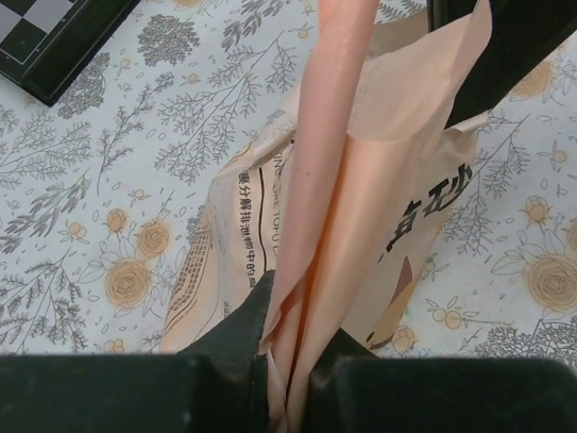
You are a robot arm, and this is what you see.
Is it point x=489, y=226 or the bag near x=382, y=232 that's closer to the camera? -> The bag near x=382, y=232
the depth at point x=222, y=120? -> 14.5 in
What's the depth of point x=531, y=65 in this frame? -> 6.1 in
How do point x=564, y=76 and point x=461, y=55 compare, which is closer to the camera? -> Point x=461, y=55
